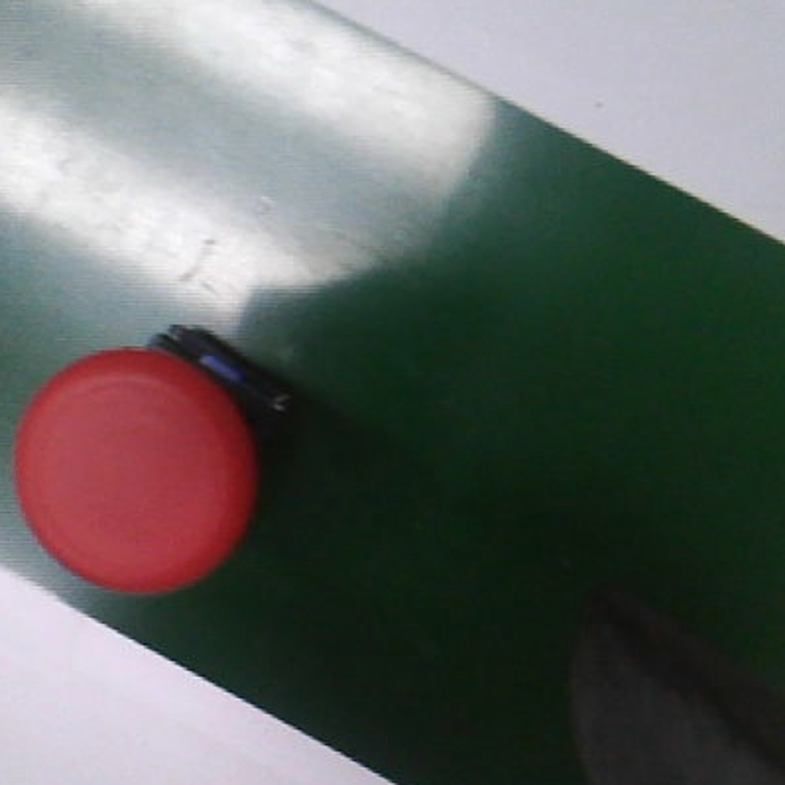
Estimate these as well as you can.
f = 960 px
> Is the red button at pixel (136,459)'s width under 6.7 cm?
yes
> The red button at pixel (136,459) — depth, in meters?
about 0.148 m
